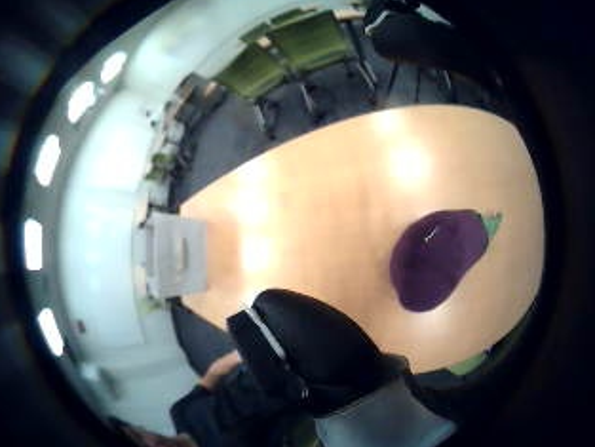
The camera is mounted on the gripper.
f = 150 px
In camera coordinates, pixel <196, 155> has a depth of 181.4 centimeters.
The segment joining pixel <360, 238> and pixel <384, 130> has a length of 18.4 centimeters.
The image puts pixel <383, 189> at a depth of 21.0 centimeters.
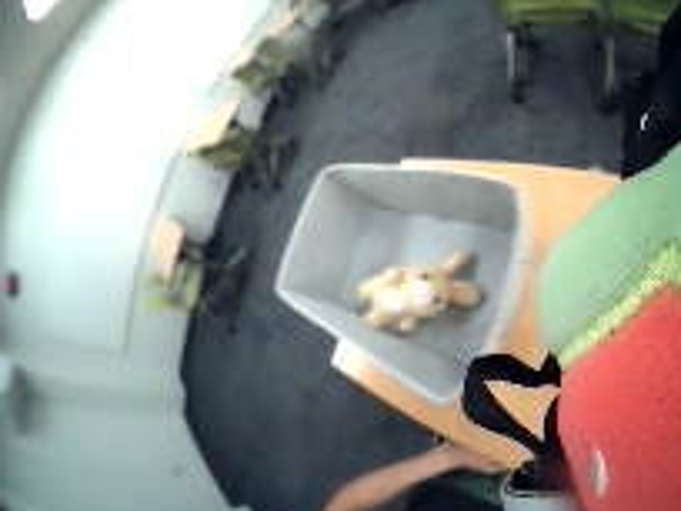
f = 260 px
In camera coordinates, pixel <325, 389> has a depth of 133.3 centimeters.
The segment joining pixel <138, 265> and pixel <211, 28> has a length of 242.6 centimeters.
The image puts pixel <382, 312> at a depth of 36.1 centimeters.
